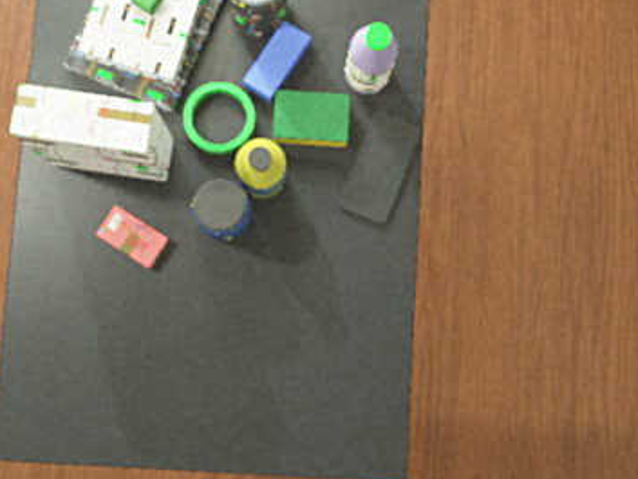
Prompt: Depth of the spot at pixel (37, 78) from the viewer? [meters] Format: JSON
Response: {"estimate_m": 1.42}

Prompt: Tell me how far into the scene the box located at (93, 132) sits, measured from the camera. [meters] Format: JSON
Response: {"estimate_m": 1.20}

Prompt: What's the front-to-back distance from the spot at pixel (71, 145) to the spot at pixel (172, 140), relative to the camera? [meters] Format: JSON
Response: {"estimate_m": 0.19}

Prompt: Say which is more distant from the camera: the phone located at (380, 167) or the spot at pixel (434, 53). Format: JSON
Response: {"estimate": "spot at pixel (434, 53)"}

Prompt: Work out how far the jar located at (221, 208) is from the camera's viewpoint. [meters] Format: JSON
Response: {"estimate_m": 1.31}

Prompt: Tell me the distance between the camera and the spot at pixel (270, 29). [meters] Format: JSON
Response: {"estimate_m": 1.41}

